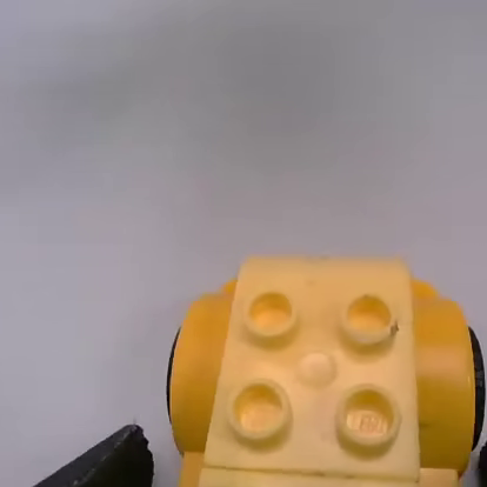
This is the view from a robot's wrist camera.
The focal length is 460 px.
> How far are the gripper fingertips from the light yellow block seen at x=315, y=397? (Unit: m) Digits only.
0.030
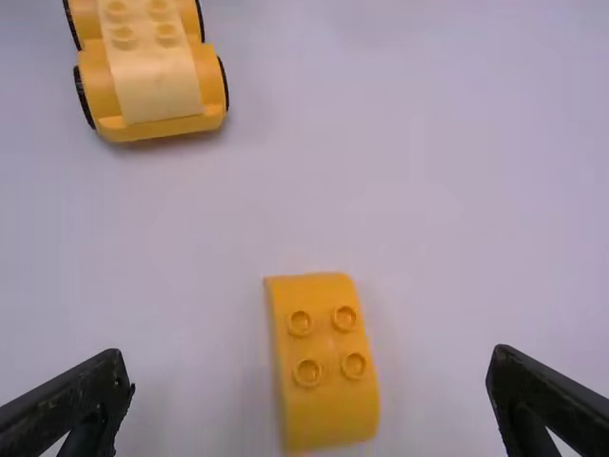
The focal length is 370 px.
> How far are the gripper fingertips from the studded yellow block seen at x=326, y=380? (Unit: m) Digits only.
0.028
